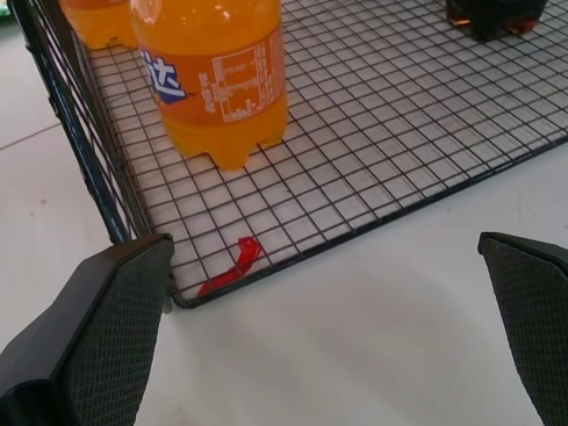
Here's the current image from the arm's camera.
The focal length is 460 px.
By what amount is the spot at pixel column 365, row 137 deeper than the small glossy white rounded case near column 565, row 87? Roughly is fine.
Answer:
No small glossy white rounded case in this image.
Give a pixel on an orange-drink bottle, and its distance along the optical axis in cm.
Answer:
column 210, row 34, 17 centimeters
